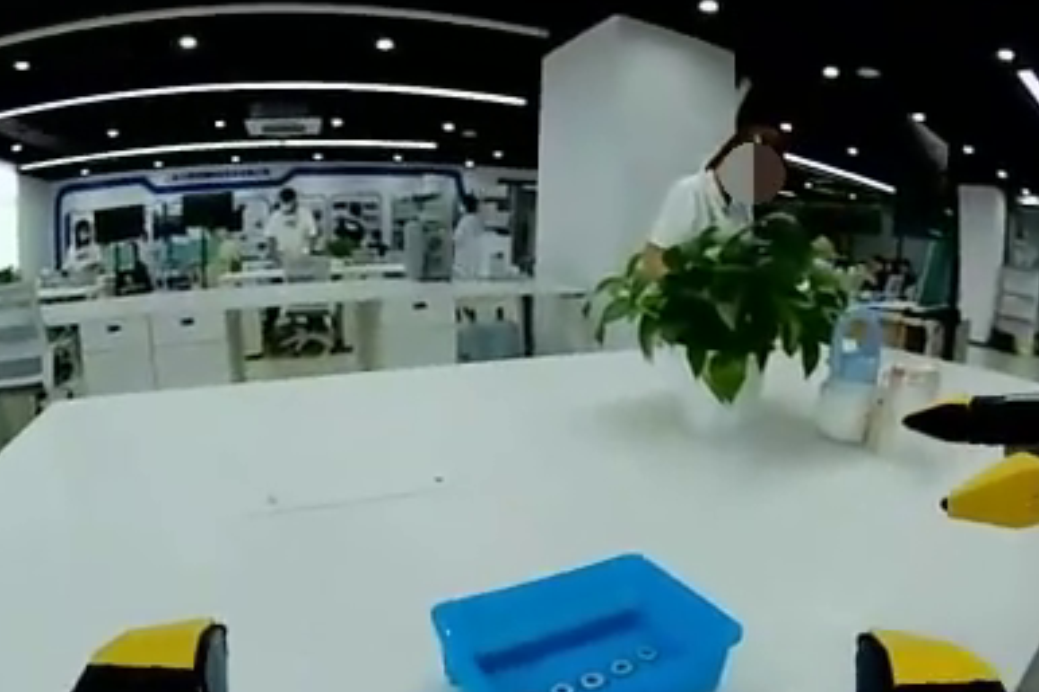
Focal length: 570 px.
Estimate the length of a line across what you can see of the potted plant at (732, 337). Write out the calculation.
Real size ≈ 26.8 cm
Edge pixels: (698, 234), (753, 400)
Apparent size = √((753 - 698)² + (400 - 234)²) = 175 px
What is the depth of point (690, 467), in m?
0.711
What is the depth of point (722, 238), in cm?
82.7
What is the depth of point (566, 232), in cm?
367.9
